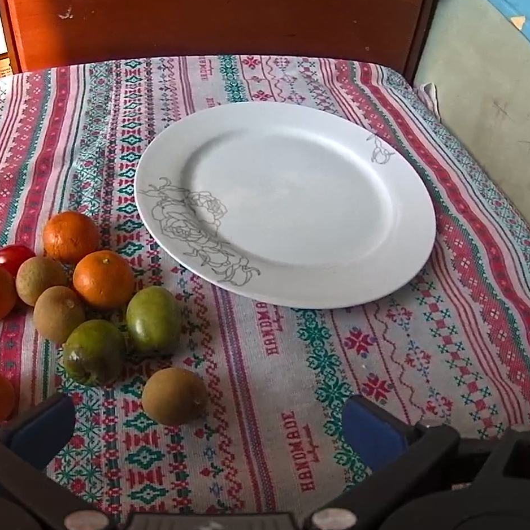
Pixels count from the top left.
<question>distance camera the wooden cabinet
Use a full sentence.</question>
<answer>From where the picture was taken, the wooden cabinet is about 33.6 centimetres away.</answer>
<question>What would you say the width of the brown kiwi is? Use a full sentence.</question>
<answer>A grasp on the brown kiwi requires a jaw opening of about 2.9 centimetres.</answer>
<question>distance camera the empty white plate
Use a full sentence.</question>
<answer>The depth of the empty white plate is 22.7 centimetres.</answer>
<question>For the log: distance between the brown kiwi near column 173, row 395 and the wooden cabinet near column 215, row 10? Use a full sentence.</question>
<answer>The distance separating the brown kiwi and the wooden cabinet is roughly 35.8 centimetres.</answer>
